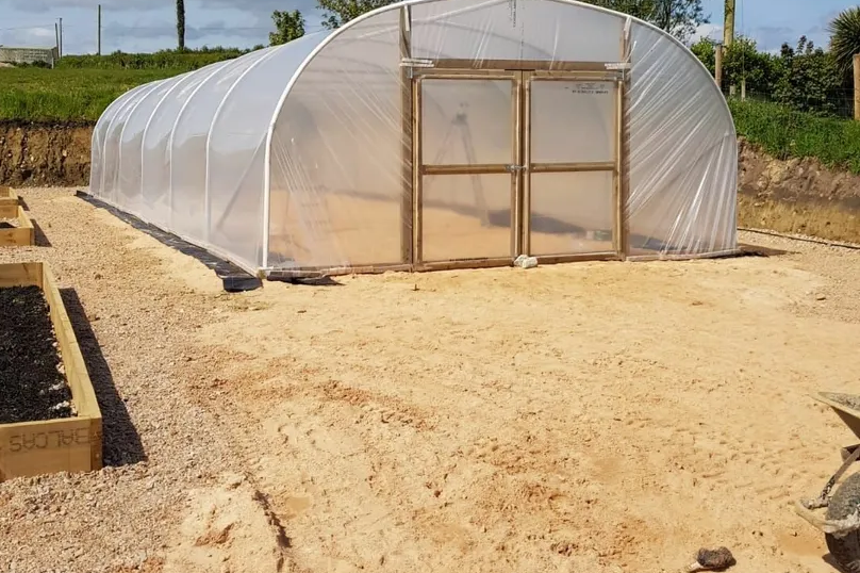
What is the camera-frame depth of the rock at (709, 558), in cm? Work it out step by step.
Edge pixels: (689, 565), (736, 562)
Physical size across the line of sight ≈ 18.8 cm
Size in the image = √((736 - 689)² + (565 - 562)²) = 47 px
Focal length ≈ 960 px
Distance = focal length · physical size / size in the image = 960 · 18.8 / 47 = 384.0 cm
